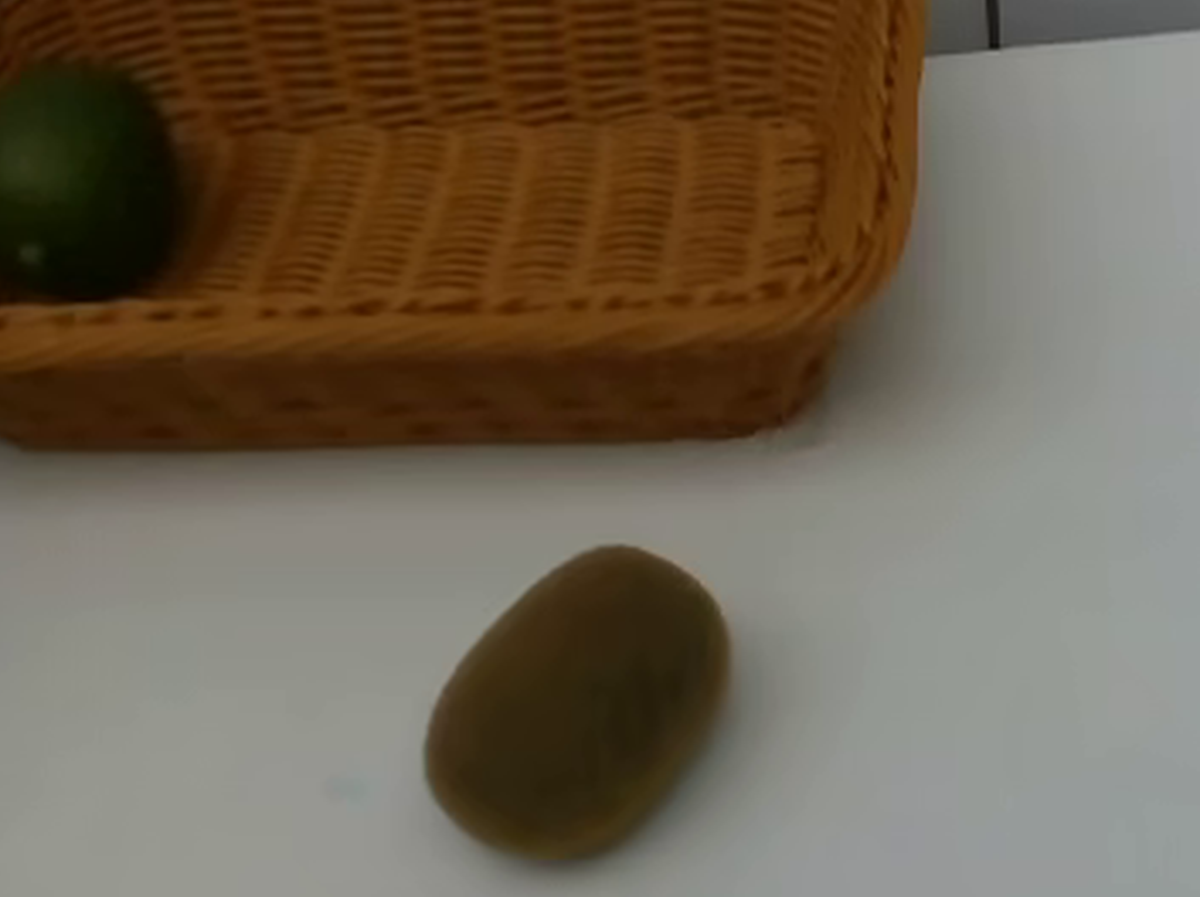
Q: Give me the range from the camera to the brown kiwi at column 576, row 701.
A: 45.5 cm
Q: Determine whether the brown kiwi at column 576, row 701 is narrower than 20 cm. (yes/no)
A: Yes
